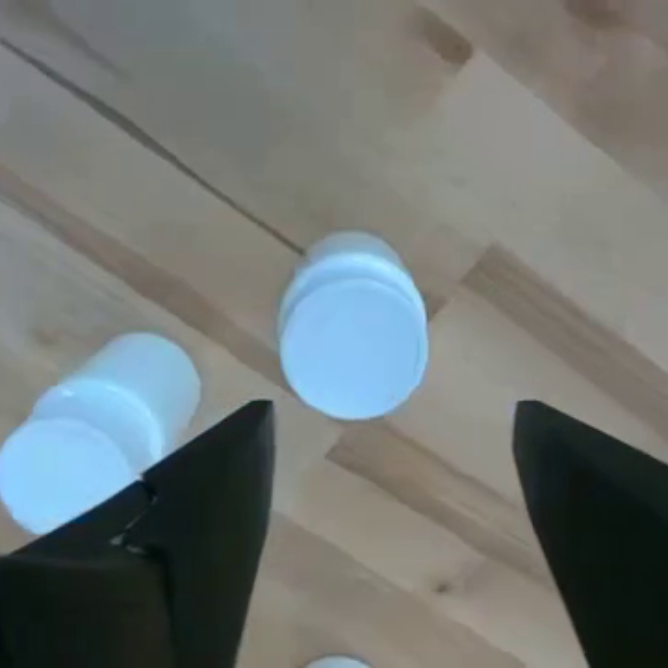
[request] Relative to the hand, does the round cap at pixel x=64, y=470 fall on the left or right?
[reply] Left
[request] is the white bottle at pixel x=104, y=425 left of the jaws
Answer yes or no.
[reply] Yes
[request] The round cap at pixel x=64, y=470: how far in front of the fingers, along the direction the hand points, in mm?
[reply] Roughly 35 millimetres
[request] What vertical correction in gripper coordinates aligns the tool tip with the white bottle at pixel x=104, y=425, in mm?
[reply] 22 millimetres down
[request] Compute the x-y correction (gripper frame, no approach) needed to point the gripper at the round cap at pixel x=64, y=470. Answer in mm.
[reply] 84 millimetres left, 31 millimetres down
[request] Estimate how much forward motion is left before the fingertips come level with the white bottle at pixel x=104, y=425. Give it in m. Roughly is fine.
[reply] Roughly 0.04 metres
